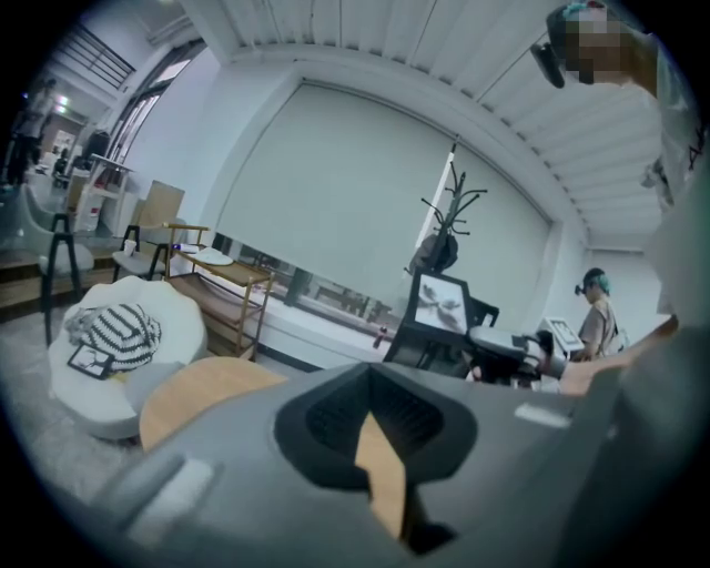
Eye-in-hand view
1. Depth reading at the point at 433,169 (feet)?
4.6
2. Let me know the depth of the point at 387,252. (in feet)
4.7
3. Guess how far the point at 232,295 is from the lens. (in feet)
3.3
4. Can you measure the point at 286,290 to the point at 387,252 (feet)?
3.4
5. Say the depth of the point at 293,348. (in feet)
4.0
